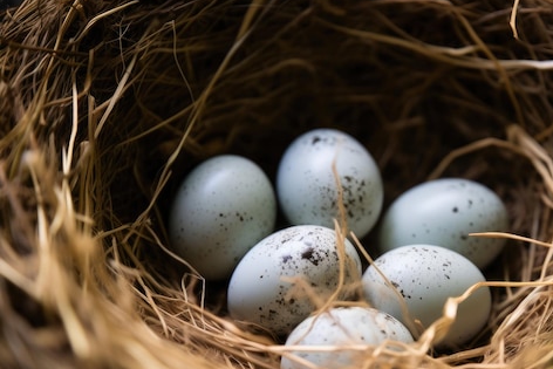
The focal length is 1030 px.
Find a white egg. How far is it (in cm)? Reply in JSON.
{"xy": [282, 272], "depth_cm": 17.5}
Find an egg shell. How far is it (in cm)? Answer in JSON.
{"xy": [341, 336], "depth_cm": 16.5}
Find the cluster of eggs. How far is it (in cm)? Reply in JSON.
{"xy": [328, 258], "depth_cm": 17.8}
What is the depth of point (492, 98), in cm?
20.9
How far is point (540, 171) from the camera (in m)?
0.200
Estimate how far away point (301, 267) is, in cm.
17.5
